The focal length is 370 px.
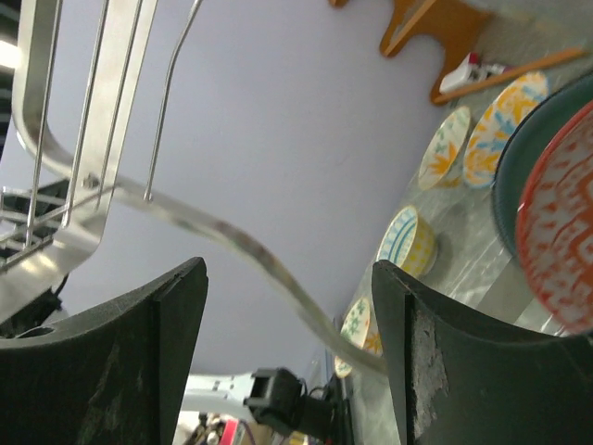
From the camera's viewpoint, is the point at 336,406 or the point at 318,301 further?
the point at 318,301

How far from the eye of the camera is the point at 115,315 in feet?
0.277

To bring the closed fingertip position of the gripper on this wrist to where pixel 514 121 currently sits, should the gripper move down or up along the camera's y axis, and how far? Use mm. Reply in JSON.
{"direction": "up", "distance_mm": 126}

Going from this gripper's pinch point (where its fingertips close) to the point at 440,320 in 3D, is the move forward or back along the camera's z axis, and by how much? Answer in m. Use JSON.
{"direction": "back", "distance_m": 0.069}

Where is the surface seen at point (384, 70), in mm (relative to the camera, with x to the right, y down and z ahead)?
(168, -306, 746)

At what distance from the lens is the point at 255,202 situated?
0.821 m

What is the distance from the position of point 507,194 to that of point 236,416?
0.581 meters

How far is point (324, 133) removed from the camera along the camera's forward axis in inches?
30.67

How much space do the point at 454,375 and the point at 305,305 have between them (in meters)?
0.208

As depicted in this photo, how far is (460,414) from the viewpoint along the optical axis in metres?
0.069

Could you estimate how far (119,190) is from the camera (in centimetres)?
24.0

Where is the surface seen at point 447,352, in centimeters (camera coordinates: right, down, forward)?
(2.9, 2.6, 7.1)

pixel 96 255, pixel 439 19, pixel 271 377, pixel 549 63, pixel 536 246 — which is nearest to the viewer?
pixel 536 246

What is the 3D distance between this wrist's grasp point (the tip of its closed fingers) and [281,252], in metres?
0.701

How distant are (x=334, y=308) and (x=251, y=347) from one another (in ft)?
0.764

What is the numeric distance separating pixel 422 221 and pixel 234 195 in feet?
1.491

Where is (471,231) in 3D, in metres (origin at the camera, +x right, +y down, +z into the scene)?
(0.210, 0.014, 0.453)

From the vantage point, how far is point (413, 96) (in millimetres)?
756

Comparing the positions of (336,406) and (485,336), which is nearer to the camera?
(485,336)

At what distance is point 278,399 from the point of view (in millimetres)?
572

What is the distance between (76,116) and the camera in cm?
75.2

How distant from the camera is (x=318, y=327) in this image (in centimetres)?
27.6

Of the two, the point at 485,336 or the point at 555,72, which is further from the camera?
the point at 555,72

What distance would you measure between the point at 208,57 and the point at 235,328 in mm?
626

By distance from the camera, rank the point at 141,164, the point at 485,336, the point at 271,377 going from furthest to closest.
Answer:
1. the point at 141,164
2. the point at 271,377
3. the point at 485,336

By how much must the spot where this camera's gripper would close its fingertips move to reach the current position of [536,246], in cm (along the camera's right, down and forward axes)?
(10.1, -0.6, 0.2)

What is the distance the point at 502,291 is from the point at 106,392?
0.368 meters
